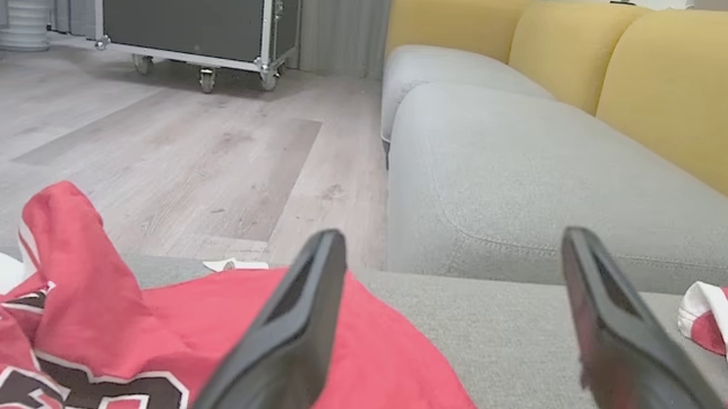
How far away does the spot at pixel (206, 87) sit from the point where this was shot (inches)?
I'd estimate 101.9 in.

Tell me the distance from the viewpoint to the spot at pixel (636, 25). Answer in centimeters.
Roughly 146.6 cm.

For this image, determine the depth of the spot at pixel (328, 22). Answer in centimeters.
It's about 351.3 cm away.

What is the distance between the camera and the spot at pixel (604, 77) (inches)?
That's 63.7 in.

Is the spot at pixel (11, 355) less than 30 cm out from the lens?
Yes

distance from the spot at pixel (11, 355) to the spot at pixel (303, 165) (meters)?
1.604 m or so.

